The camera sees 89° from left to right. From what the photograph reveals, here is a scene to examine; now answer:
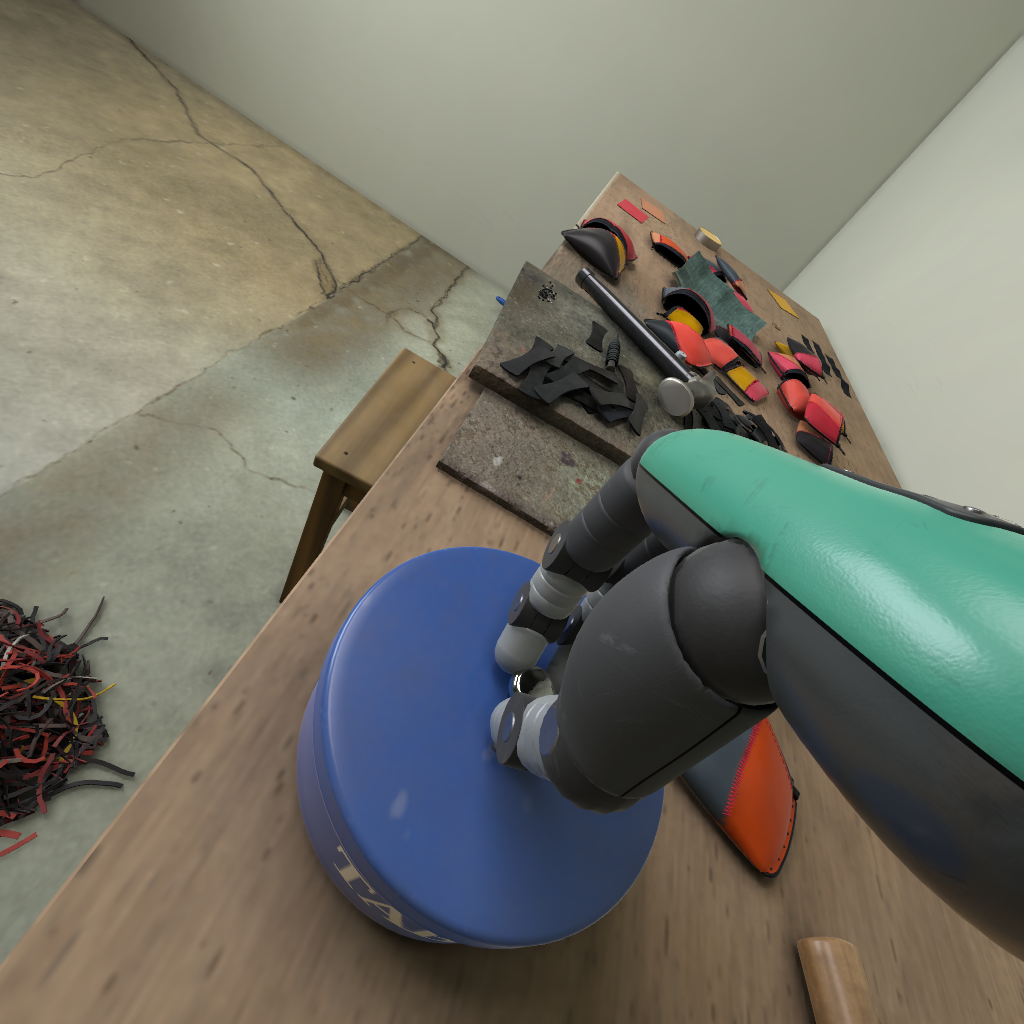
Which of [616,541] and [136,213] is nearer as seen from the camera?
[616,541]

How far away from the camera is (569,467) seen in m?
0.45

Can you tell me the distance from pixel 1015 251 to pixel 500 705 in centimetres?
140.2

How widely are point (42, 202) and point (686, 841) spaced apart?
1.87m

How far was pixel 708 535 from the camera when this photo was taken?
105 mm

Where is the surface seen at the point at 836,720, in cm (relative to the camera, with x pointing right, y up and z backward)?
(4.4, -2.8, -6.9)

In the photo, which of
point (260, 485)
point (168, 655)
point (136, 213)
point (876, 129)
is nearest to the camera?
point (168, 655)

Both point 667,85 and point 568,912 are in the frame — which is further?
point 667,85

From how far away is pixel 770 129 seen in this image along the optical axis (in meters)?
1.67

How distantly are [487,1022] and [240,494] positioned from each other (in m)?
1.04

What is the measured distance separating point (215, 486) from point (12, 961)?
1.00 metres

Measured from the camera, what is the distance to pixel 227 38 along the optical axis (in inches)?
75.11

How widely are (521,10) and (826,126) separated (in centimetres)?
104.0

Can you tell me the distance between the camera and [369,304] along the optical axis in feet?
5.52

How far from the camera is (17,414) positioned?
37.07 inches

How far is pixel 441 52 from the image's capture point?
176.8 centimetres

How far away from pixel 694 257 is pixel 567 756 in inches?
43.60

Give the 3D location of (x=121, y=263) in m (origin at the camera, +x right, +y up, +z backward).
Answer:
(-0.972, 0.618, -1.281)

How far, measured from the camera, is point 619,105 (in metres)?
1.73

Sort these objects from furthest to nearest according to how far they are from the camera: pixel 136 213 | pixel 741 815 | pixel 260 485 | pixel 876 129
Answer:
pixel 876 129 → pixel 136 213 → pixel 260 485 → pixel 741 815

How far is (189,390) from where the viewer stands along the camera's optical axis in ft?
3.77

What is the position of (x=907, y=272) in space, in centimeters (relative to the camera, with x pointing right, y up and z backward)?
(99.2, 60.1, -129.1)

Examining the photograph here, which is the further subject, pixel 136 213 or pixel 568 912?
pixel 136 213
